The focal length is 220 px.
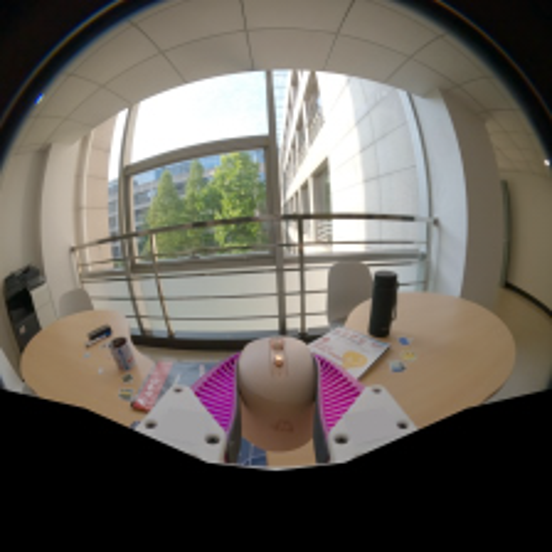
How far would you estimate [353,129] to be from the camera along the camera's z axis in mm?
2552

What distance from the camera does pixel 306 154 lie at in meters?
2.065

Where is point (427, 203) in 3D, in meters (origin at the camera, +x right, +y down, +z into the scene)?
(1.539, -0.733, 1.699)

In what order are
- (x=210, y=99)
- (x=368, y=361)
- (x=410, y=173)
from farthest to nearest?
(x=410, y=173)
(x=210, y=99)
(x=368, y=361)

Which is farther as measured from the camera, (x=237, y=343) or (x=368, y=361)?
(x=237, y=343)

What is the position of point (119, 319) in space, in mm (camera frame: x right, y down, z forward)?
(-785, 219, 849)

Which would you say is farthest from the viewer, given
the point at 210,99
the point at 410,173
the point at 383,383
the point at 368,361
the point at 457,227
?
the point at 410,173

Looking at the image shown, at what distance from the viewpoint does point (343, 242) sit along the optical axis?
1796 mm

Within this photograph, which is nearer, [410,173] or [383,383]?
[383,383]

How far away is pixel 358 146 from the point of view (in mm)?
2630

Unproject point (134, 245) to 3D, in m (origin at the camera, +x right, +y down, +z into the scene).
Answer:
(-1.439, -0.305, 1.827)

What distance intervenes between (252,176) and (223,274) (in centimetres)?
89.1

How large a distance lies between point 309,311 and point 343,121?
281.7 cm

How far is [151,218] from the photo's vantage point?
5.796 feet

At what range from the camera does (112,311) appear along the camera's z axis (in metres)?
0.930

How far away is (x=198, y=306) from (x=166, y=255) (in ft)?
1.872

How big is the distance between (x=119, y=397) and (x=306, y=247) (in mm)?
1724

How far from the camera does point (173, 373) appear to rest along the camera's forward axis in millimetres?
513

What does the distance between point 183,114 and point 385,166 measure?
2.533 metres

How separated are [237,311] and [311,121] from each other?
2.345 meters

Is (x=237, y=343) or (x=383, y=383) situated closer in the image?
(x=383, y=383)

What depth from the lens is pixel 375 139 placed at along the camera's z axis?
2.401m

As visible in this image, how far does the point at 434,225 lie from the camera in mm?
1689
